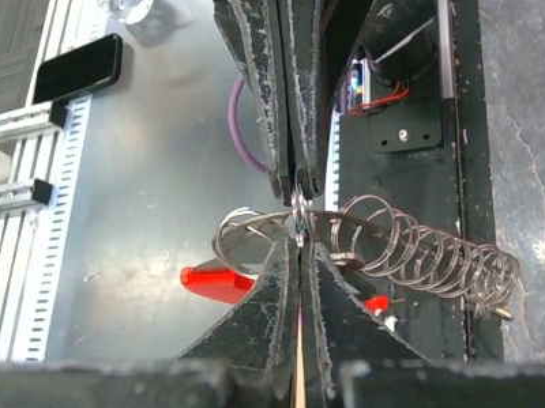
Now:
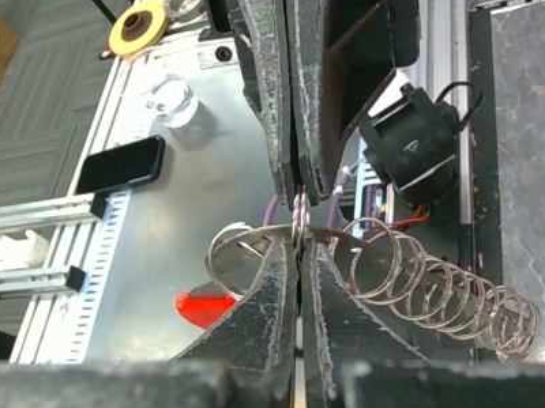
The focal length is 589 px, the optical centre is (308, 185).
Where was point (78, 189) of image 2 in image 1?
[35, 99]
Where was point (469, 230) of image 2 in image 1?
[452, 105]
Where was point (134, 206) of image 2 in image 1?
[96, 111]
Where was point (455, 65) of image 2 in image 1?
out of view
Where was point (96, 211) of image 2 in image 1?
[56, 120]
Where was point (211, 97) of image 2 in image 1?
out of view
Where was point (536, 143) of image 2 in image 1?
[520, 5]
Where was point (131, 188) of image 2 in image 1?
[91, 92]
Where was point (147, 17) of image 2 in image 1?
out of view
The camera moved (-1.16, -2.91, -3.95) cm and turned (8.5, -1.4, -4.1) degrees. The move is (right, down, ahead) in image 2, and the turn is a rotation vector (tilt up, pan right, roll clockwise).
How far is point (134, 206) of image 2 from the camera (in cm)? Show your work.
In image 1: (96, 111)
Lens distortion: small
With the camera's turn undone = (96, 111) rotated by (-8.5, 1.4, 4.1) degrees = (117, 185)
Disparity in y = 185 − 206 = -21 px
Pixels from centre = 185 − 185 = 0 px
Depth = (focal length × move down − pixels from centre × move ahead) / disparity = (589 × (-2.91) − 0 × (-3.95)) / (-21) = (-1713.99 − 0) / (-21) = -1713.99 / (-21) = 81.6 cm
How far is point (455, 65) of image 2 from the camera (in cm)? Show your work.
In image 1: out of view, so can't triangulate
Depth by eye ≈ 71.1 cm
